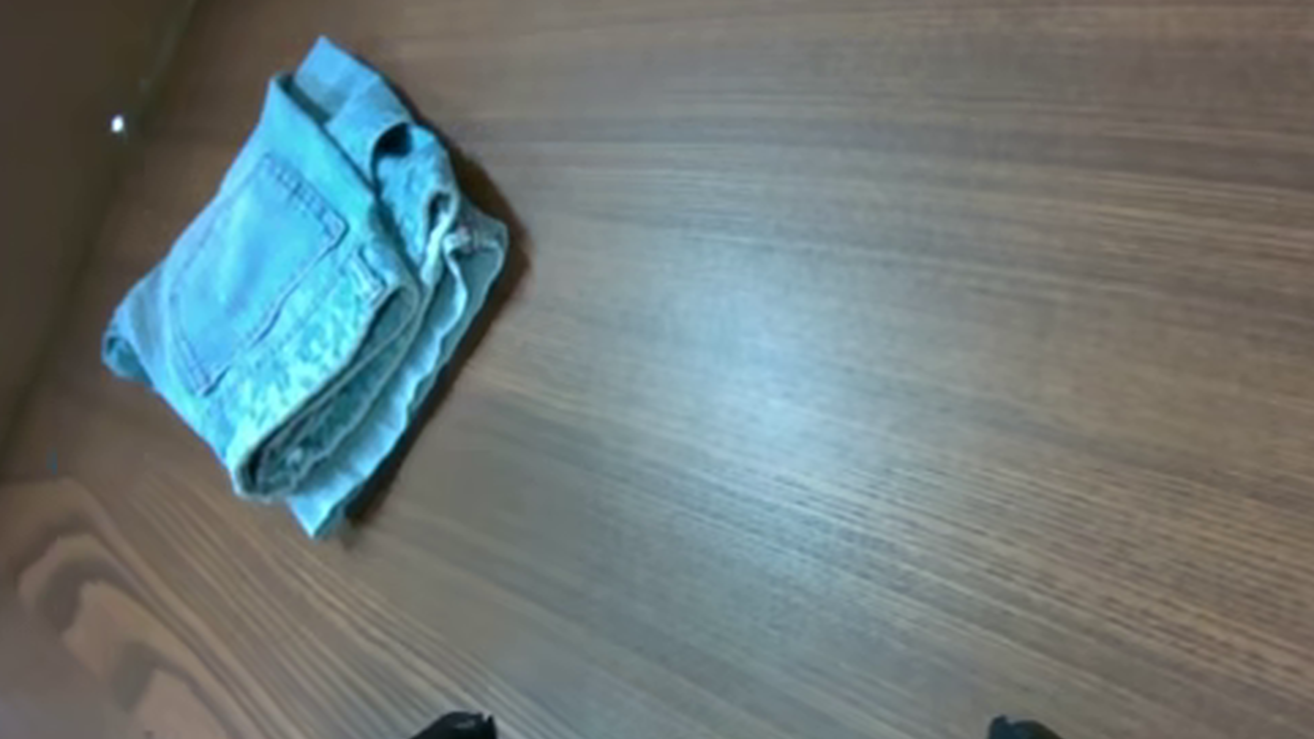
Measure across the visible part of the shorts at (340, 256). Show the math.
Physical size ≈ 21.2 cm
Edge pixels: (210, 448), (427, 128)
Size in the image = √((427 - 210)² + (448 - 128)²) = 387 px
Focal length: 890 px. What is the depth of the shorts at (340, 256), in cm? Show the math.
Distance from the camera = focal length · physical size / size in the image = 890 · 21.2 / 387 = 48.8 cm
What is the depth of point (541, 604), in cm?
39.9
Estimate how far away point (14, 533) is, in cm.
68.4
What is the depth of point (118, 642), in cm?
57.1
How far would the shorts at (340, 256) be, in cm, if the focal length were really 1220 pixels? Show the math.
Distance from the camera = focal length · physical size / size in the image = 1220 · 21.2 / 387 = 66.8 cm
